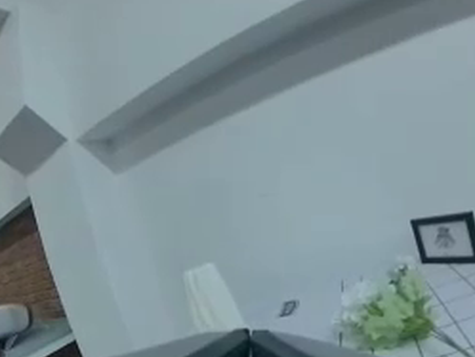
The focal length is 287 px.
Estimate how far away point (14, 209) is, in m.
1.25
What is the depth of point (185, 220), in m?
1.00
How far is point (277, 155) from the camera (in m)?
0.87
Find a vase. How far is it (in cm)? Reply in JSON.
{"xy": [210, 295], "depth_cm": 37.0}
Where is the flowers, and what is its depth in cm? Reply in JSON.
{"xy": [386, 315], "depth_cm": 36.5}
